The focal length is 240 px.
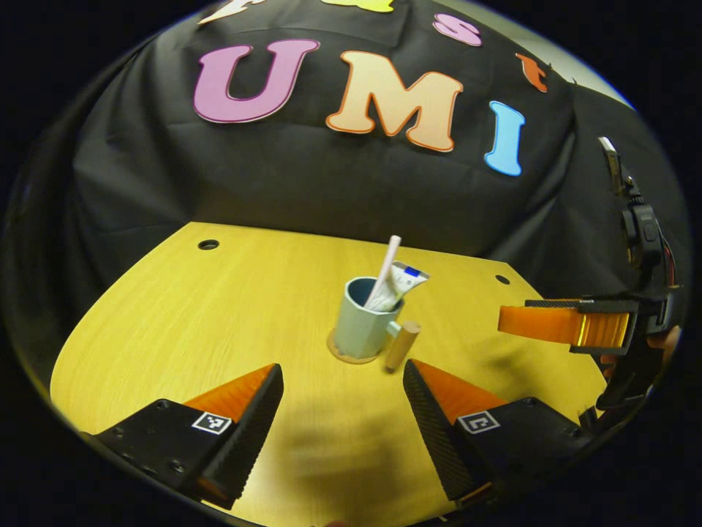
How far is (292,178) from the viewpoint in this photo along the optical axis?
52.6 centimetres

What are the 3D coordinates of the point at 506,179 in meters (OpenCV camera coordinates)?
(0.496, -0.308, 0.584)

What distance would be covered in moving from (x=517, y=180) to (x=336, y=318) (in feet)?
2.439

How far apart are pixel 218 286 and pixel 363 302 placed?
10.19 inches

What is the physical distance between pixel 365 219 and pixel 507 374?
529 mm

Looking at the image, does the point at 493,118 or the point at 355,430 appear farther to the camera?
the point at 493,118

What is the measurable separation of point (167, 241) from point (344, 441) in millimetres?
600

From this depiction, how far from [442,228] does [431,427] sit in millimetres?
666

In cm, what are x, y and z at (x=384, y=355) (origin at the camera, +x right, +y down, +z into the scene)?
(4.9, 15.0, 31.2)

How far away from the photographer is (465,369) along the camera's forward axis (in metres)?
0.302

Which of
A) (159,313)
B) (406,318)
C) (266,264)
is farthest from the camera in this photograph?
(266,264)

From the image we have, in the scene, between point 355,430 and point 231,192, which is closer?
point 355,430

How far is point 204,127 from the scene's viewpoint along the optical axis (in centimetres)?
38.9

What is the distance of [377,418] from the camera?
0.216m

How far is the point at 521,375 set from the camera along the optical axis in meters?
0.289

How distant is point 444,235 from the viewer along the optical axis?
0.679 m

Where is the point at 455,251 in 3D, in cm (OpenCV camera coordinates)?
(34.4, -4.7, 72.1)

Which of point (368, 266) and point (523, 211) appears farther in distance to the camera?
point (523, 211)

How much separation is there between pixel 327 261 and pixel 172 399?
43.0 cm

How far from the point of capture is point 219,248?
1.557 ft

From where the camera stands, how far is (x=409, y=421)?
0.702ft

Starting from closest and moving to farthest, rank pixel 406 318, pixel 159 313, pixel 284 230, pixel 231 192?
1. pixel 159 313
2. pixel 406 318
3. pixel 231 192
4. pixel 284 230

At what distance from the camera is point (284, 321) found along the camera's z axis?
0.335 metres
